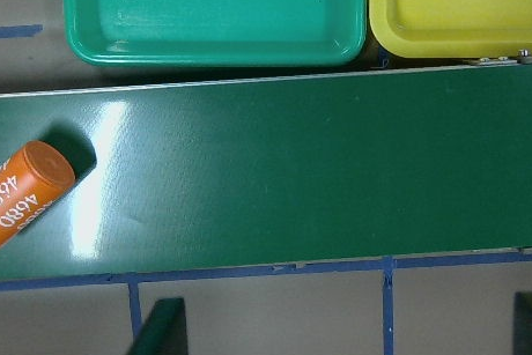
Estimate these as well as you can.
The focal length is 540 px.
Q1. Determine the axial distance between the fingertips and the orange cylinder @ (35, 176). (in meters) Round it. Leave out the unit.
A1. 0.24

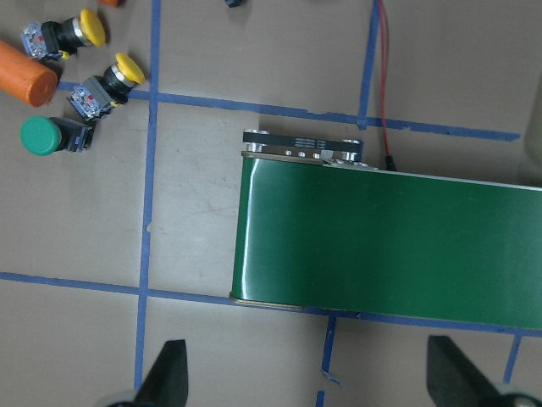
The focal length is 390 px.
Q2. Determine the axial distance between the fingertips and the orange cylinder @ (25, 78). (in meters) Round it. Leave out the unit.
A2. 0.26

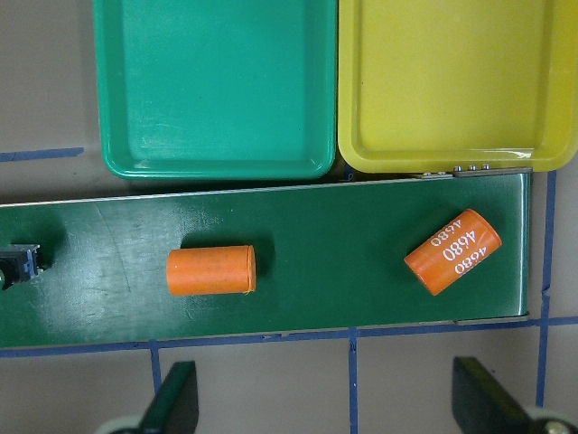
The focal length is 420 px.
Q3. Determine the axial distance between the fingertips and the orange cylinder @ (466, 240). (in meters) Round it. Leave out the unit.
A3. 0.25

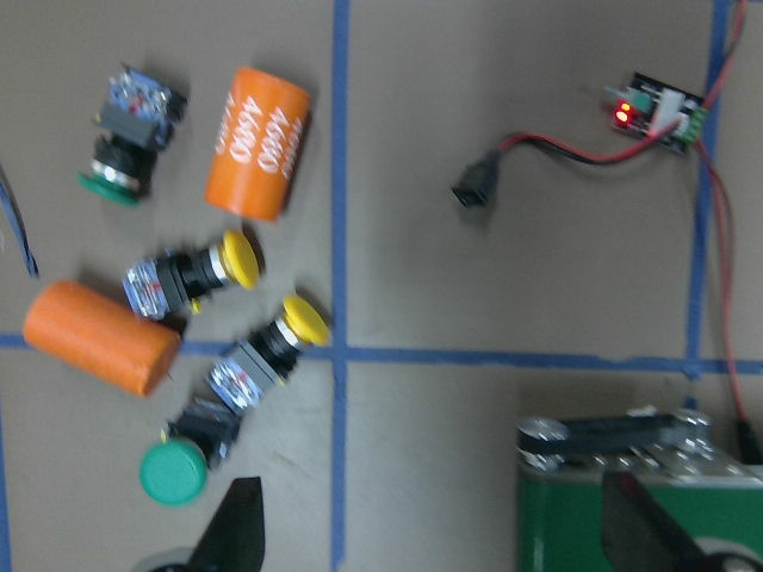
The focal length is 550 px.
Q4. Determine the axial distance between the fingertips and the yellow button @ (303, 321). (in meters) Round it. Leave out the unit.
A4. 0.18

